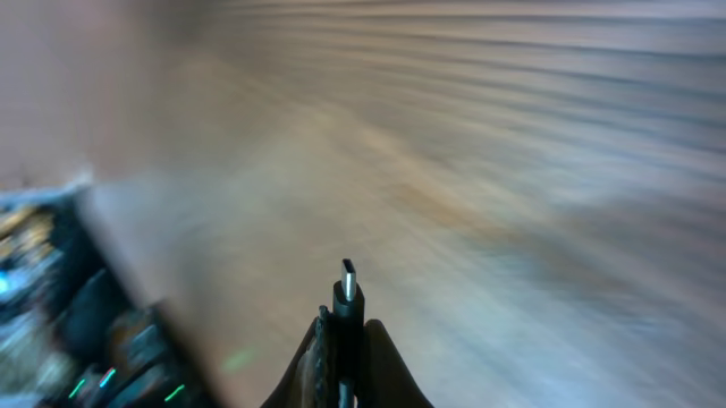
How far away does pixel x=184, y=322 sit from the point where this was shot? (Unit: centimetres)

Around 44.6 centimetres.

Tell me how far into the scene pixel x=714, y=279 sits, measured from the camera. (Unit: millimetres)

About 111 millimetres from the camera.

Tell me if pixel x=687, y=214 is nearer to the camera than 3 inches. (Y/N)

N.

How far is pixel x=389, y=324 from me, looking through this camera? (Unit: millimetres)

It's 208 millimetres away.

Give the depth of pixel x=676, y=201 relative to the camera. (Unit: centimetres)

11.3 centimetres.

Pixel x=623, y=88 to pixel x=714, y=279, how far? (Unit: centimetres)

It's about 6.4 centimetres.

